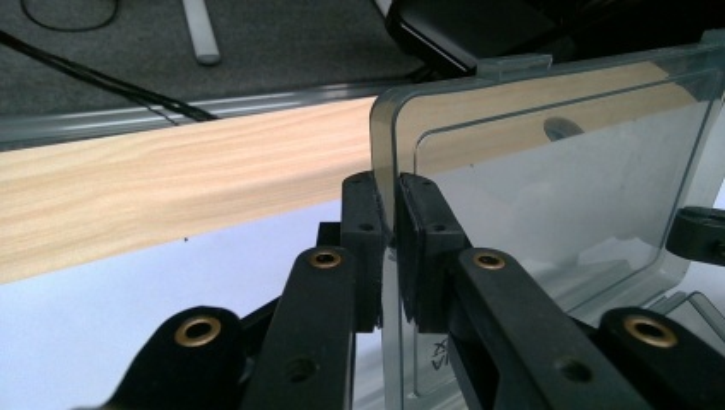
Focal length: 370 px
Question: Estimate the distance between the camera and the spot at pixel [165, 294]. Give it in centimeters. A rough figure will do. Answer in a sentence.
Answer: The spot at pixel [165, 294] lies at roughly 18 centimeters from the camera.

Question: Compare the depth of the spot at pixel [93, 240] and the spot at pixel [423, 204]; which is closer to the camera? Answer in a sentence.
Answer: Between the spot at pixel [93, 240] and the spot at pixel [423, 204], the lens is nearest to the spot at pixel [423, 204].

Question: How much distance separates the camera from the spot at pixel [546, 207] in centimeters? A rough figure will do. Answer in a sentence.
Answer: The range from the camera to the spot at pixel [546, 207] is 17 centimeters.

